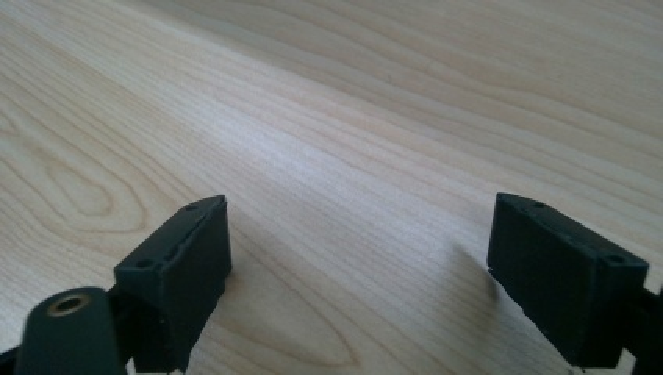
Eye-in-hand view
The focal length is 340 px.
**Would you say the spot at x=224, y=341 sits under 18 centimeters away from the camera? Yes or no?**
yes

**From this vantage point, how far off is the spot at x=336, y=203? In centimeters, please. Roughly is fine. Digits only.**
11

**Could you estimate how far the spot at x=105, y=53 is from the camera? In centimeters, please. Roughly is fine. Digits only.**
15

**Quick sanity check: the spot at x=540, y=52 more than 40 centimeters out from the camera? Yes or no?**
no

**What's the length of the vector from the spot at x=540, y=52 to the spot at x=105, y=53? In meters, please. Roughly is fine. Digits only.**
0.20

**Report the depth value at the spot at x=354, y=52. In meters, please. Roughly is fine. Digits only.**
0.15

